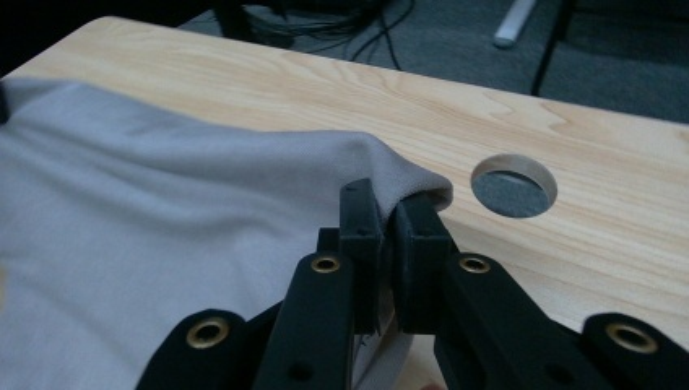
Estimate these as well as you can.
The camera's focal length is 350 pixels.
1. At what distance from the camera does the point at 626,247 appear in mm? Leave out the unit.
185
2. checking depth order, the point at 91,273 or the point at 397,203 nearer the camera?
point at 397,203
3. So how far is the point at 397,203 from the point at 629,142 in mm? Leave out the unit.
213
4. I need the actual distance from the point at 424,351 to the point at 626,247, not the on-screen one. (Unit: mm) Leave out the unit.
121
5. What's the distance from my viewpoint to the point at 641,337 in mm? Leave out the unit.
58
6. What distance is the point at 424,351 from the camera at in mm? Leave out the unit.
172
